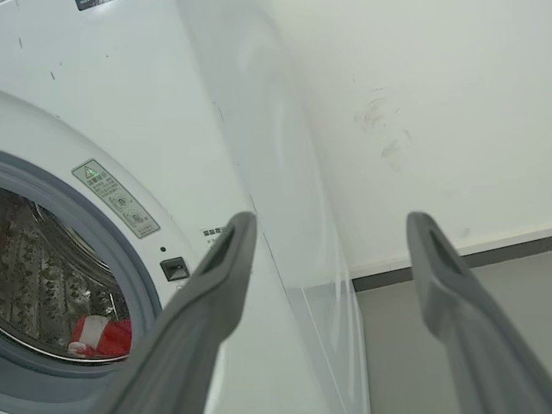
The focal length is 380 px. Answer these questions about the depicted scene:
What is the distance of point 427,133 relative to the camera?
2.851ft

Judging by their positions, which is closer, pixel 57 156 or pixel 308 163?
pixel 57 156

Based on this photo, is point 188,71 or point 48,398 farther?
point 48,398

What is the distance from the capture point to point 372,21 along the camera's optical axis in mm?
807

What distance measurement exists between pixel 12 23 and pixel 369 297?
929mm

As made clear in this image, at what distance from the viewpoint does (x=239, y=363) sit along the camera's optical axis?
0.394m

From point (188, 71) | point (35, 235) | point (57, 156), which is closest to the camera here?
point (188, 71)

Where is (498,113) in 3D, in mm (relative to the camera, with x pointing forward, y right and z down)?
(817, 512, -217)

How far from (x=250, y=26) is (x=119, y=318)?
53.0 centimetres

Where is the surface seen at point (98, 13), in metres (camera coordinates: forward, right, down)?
(0.285, -0.125, -0.138)

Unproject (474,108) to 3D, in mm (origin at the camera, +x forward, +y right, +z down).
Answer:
(825, 457, -228)

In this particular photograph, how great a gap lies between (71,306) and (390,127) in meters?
0.750

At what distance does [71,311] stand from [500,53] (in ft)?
3.290

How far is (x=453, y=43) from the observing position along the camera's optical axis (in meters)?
0.788

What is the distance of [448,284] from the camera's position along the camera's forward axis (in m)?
0.082

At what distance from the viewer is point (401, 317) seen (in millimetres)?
904

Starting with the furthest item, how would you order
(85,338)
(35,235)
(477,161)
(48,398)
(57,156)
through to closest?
(477,161) → (35,235) → (85,338) → (48,398) → (57,156)

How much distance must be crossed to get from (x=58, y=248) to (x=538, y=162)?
1.050 meters

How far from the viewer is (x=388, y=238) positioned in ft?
3.238

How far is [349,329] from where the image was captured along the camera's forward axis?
687 mm

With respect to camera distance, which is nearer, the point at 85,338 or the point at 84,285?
the point at 85,338

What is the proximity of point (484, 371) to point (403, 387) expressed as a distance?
2.511 feet

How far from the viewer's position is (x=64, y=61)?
30.2 centimetres
